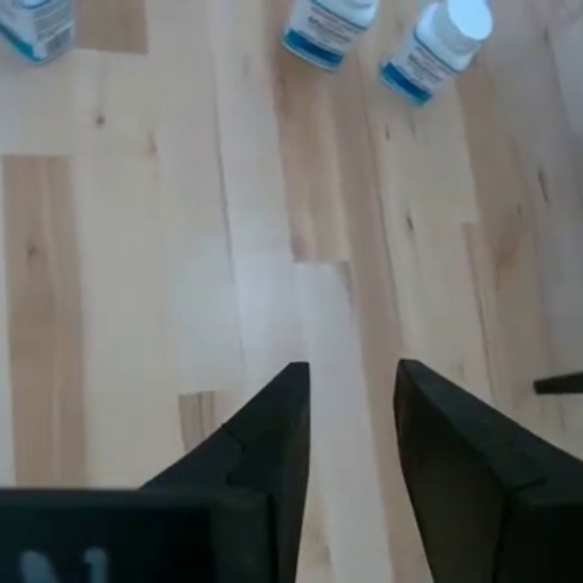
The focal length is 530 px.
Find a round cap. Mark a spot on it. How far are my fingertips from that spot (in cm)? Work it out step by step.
Where the fingertips would meet: at (362, 388), depth ≈ 10.9 cm
Round cap: at (465, 41), depth ≈ 36.3 cm
Ahead = object depth - fingertip depth = 36.3 - 10.9 = 25.4 cm
Right of the fingertips ≈ 9.6 cm
Down from the fingertips ≈ -19.7 cm
Total distance = √(ahead² + right² + down²) = √(25.4² + 9.6² + (-19.7)²) = 33.5 cm
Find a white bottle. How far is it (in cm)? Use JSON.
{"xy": [332, 29], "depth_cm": 36.6}
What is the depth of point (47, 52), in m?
0.325
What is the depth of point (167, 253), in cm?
33.7
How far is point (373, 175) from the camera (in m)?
0.411
